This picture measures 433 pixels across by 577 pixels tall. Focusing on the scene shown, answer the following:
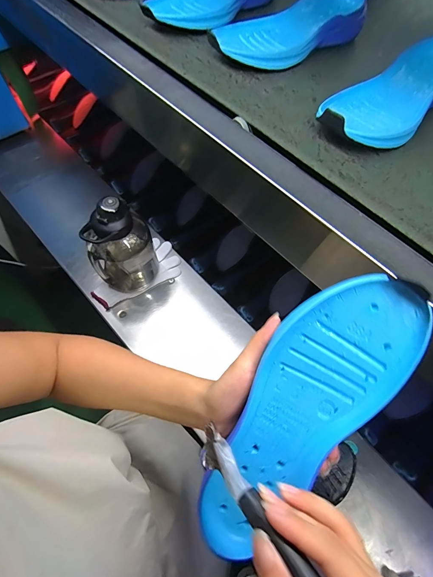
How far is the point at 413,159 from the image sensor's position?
0.367 meters

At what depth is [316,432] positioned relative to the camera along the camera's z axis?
0.245 m

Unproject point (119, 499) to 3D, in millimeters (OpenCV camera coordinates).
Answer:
(-80, 177, 253)

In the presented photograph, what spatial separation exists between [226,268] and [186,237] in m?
0.147

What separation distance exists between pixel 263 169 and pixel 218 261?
483mm

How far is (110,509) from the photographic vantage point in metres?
0.245

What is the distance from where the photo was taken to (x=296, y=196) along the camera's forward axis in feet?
1.093

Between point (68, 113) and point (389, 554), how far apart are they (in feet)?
4.617

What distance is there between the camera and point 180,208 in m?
0.898

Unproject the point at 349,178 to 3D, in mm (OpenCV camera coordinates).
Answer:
(153, -125, 349)

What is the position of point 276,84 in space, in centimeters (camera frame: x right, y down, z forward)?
(8.6, -28.2, 43.5)

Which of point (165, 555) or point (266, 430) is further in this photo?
point (165, 555)

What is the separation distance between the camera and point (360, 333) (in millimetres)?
231

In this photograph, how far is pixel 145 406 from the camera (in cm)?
29.9

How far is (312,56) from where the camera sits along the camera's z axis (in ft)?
1.512

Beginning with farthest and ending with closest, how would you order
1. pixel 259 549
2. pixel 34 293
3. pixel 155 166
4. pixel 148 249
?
pixel 34 293 → pixel 155 166 → pixel 148 249 → pixel 259 549

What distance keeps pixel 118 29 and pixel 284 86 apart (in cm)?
27.5

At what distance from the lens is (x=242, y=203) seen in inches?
31.46

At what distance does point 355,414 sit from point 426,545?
518 mm

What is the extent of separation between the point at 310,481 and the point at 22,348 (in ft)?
0.910

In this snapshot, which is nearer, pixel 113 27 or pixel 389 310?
pixel 389 310

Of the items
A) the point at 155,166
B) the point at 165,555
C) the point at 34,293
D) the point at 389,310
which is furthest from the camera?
the point at 34,293

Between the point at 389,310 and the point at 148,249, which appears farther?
the point at 148,249
